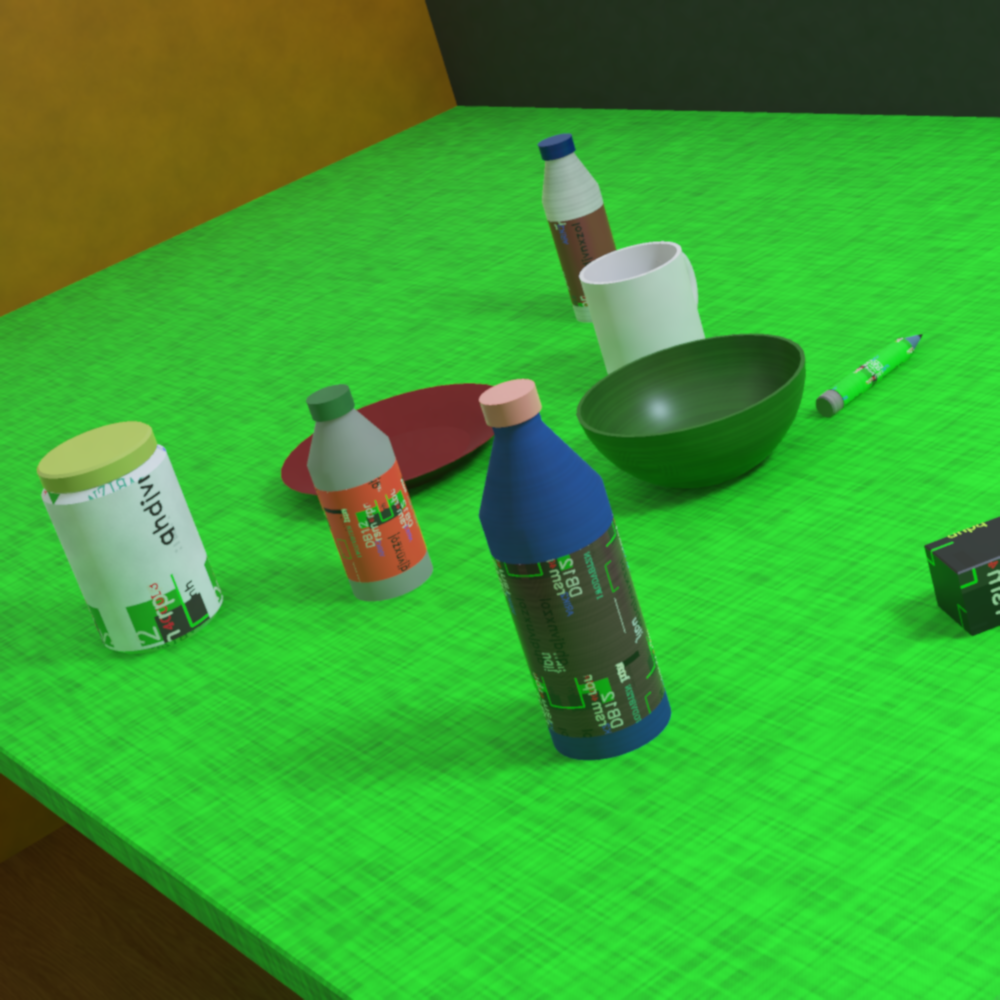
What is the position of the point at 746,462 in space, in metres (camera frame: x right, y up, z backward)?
(0.164, 0.025, -1.345)

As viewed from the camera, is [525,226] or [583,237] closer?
[583,237]

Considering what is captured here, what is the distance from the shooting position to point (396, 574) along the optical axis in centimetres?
135.5

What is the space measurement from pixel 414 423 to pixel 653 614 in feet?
1.483

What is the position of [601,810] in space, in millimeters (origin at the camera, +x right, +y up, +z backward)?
(53, -162, -1052)

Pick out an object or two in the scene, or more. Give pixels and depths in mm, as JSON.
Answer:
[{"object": "bottle", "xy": [364, 499], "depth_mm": 1332}, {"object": "mug", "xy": [641, 301], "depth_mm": 1521}]

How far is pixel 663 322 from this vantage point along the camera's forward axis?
1530 millimetres

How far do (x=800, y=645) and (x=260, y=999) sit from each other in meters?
1.114

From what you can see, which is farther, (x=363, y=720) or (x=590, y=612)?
(x=363, y=720)

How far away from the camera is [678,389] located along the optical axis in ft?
4.775

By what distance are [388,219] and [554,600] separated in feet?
4.178

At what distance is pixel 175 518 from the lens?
4.522 feet

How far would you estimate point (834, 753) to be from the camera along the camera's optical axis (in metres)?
1.036

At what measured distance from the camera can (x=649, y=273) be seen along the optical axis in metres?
1.514

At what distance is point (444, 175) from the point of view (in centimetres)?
237.5

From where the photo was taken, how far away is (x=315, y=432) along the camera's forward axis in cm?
133.6

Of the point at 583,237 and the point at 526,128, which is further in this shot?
the point at 526,128

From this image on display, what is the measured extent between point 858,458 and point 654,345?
9.54 inches
